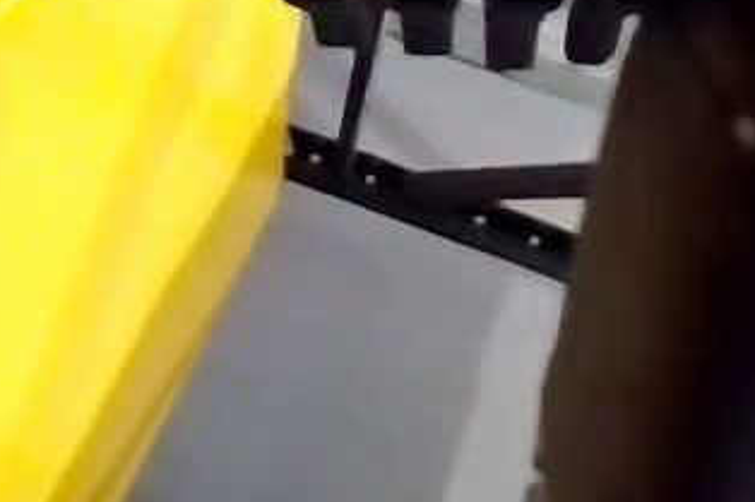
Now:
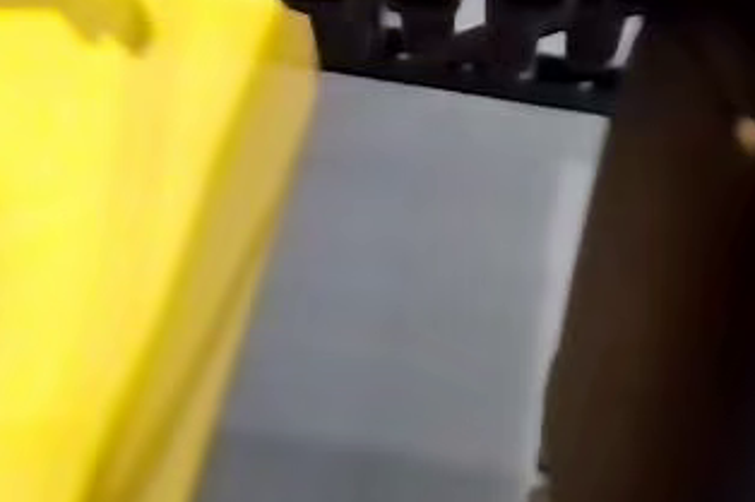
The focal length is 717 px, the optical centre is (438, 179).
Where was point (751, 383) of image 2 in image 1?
on the gripper
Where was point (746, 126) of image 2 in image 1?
on the gripper
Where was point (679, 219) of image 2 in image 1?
on the gripper
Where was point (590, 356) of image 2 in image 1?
on the gripper
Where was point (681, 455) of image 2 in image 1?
on the gripper
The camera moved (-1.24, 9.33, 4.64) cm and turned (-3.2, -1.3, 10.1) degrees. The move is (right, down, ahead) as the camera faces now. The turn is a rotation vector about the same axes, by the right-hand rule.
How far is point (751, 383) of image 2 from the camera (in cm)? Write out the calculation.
In image 1: it moves with the camera, so can't triangulate
Depth by eye ≈ 4.9 cm
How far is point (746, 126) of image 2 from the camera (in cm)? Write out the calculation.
In image 1: it moves with the camera, so can't triangulate
Depth by eye ≈ 4.6 cm
